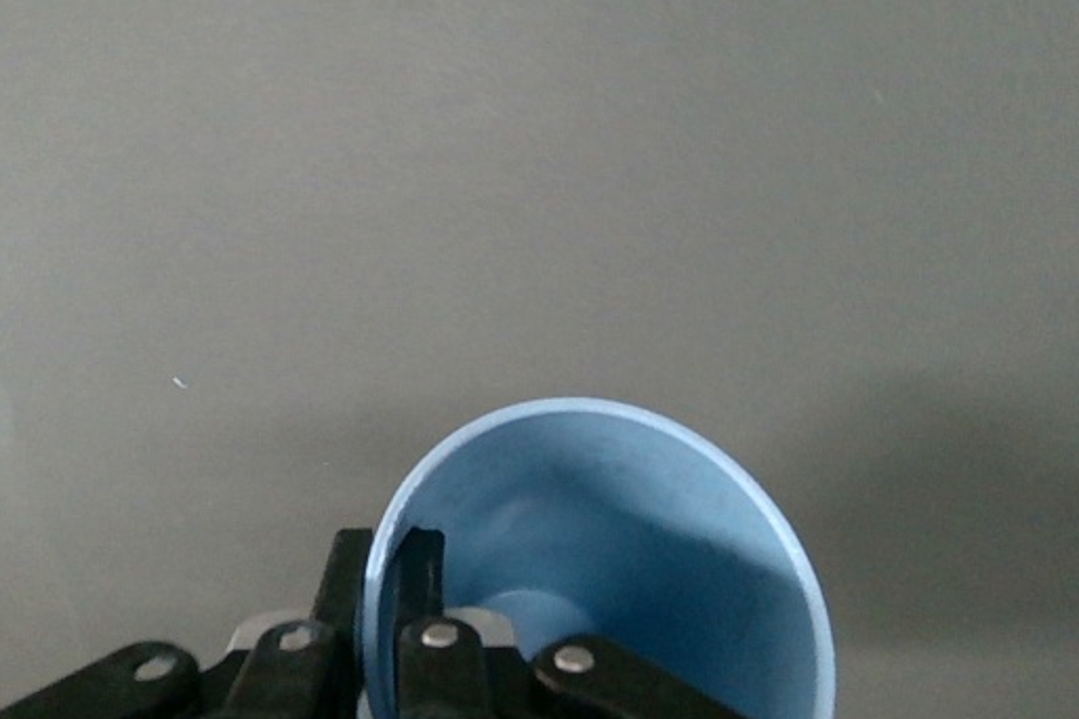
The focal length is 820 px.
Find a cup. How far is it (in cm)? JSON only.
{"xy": [606, 600], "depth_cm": 20.4}
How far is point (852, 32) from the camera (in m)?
0.268
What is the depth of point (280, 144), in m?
0.368
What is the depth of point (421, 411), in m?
0.363
